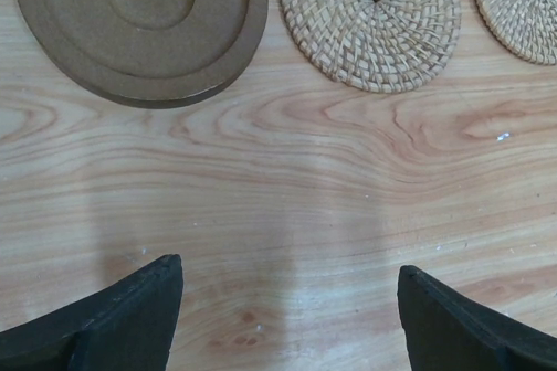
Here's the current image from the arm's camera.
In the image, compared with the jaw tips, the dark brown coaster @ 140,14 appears higher.
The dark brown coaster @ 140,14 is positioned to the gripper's left.
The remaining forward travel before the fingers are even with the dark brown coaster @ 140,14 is 0.114 m.
